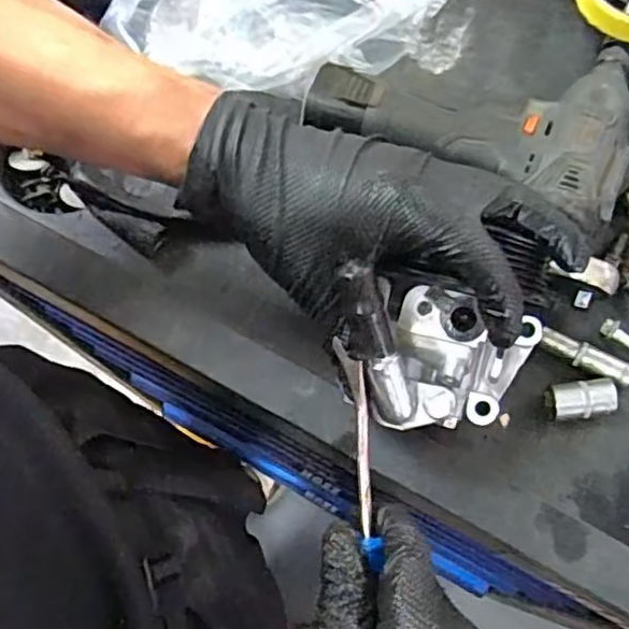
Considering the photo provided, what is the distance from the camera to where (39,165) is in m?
0.520

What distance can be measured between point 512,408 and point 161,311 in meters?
0.227

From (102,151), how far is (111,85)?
3.0 centimetres

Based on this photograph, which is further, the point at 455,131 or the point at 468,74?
the point at 468,74

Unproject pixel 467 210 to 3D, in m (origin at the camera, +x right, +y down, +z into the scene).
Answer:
(0.070, -0.047, 0.321)

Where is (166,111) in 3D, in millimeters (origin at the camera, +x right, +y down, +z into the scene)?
(-63, -86, 317)

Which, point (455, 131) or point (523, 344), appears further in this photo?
point (455, 131)

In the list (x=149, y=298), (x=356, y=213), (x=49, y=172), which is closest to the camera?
(x=356, y=213)

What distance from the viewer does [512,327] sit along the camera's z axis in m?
0.329

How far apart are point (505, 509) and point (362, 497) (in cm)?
11.2

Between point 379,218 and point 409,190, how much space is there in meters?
0.018

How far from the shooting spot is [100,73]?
31.8 cm

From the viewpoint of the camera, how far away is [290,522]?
1246mm

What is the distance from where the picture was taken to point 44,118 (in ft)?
1.069

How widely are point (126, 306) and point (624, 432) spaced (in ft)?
1.047

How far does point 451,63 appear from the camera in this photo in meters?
0.520

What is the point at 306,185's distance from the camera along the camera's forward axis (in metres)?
0.316

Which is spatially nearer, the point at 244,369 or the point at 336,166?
the point at 336,166

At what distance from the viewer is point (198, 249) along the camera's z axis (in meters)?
0.473

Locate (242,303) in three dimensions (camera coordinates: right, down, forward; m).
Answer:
(-0.047, -0.006, 0.474)

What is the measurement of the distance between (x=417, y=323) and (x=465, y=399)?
5.0 cm

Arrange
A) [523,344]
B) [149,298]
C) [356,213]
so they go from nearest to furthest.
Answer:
[356,213] → [523,344] → [149,298]

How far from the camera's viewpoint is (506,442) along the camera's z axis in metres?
0.426
